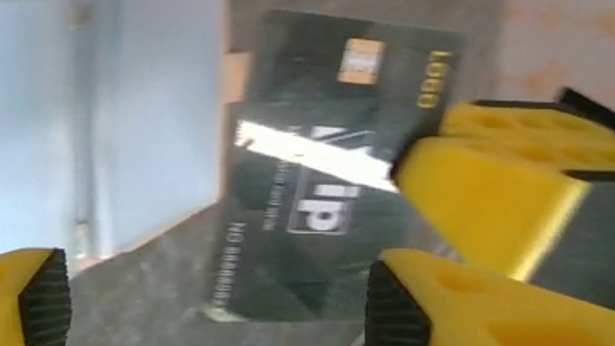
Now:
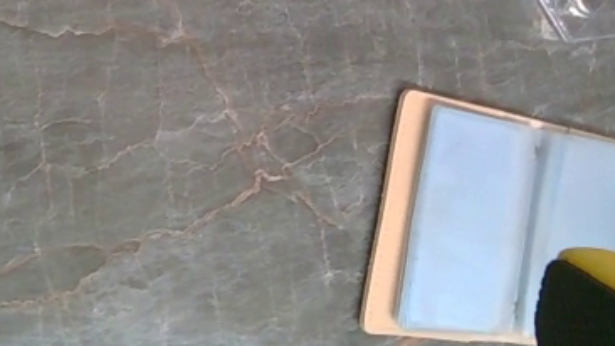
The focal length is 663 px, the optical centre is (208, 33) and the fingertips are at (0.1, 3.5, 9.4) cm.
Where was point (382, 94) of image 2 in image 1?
out of view
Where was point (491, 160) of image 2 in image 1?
[6, 52]
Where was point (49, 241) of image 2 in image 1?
out of view
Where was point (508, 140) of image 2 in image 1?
[31, 16]
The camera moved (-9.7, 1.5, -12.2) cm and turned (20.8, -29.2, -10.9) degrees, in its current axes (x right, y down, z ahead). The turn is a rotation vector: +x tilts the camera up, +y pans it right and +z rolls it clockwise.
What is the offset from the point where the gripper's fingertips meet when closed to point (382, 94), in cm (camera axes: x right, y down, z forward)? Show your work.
Same point in image 1: out of view, so can't triangulate
Estimated depth ≈ 28.8 cm
Right of the camera = (x - centre x) × depth / focal length = (382 - 208) × 28.8 / 663 = 7.6 cm
Down from the camera = (y - centre y) × depth / focal length = (94 - 33) × 28.8 / 663 = 2.6 cm
From the fingertips = (right, down, depth) - fingertips = (7.6, 2.6, 28.8) - (0.1, 3.5, 9.4) = (7.5, -0.9, 19.4) cm
Between the fingers? no
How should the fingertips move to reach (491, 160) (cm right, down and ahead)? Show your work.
Same point in image 1: (6, 52)
Lens distortion: small
Corrected for the turn = (6, 52) rotated by (-20.8, 29.2, 10.9) degrees = (327, 299)
Shift in x = 327 - 491 = -164 px
Pixels from centre = 327 - 208 = 119 px
Depth = (focal length × move right - pixels from centre × move ahead) / shift = (663 × (-9.7) - 119 × (-12.2)) / (-164) = (-6431.1 - (-1451.8)) / (-164) = -4979.3 / (-164) = 30.4 cm
Right of the camera = (x - centre x) × depth / focal length = (491 - 208) × 30.4 / 663 = 13.0 cm
Down from the camera = (y - centre y) × depth / focal length = (160 - 33) × 30.4 / 663 = 5.8 cm
From the fingertips = (right, down, depth) - fingertips = (13.0, 5.8, 30.4) - (0.1, 3.5, 9.4) = (12.9, 2.3, 21.0) cm
Between the fingers? no
